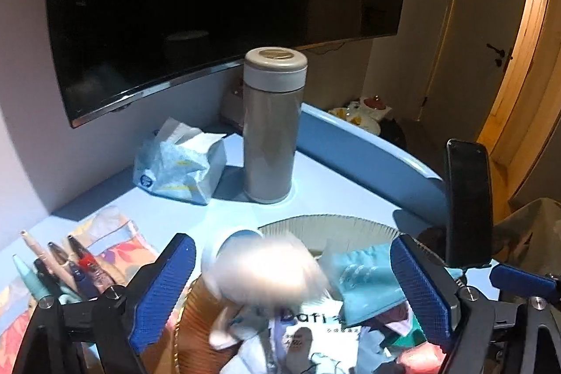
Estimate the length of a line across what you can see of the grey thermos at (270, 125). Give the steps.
Physical size ≈ 6.5 cm
Edge pixels: (243, 121), (298, 129)
Apparent size = √((298 − 243)² + (129 − 121)²) = 56 px
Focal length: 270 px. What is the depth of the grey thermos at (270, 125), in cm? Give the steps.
Depth = focal length × physical size / apparent size = 270 × 6.5 / 56 = 31.3 cm
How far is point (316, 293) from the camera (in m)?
0.181
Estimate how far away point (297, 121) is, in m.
0.322
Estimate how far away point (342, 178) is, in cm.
43.9
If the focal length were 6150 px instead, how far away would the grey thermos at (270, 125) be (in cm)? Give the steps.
Depth = focal length × physical size / apparent size = 6150 × 6.5 / 56 = 713.8 cm
